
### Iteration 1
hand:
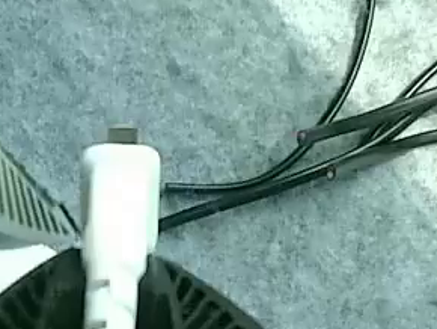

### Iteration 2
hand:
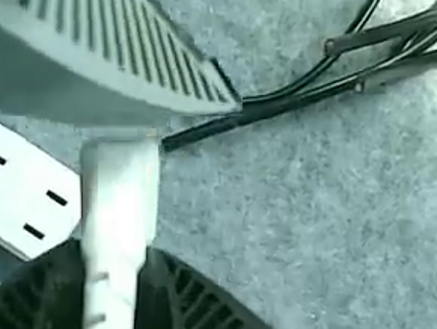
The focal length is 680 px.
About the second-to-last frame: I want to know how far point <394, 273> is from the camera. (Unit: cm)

25.2

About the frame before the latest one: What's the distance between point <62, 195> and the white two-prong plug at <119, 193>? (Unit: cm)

11.3

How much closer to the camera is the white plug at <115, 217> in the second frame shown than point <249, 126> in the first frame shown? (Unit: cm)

12.5

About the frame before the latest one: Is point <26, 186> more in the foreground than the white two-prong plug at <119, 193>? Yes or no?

no

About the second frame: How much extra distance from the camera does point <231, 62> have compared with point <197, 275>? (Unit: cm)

11.1

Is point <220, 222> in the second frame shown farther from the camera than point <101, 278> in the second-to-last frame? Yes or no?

yes

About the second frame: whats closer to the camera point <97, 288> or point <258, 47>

point <97, 288>

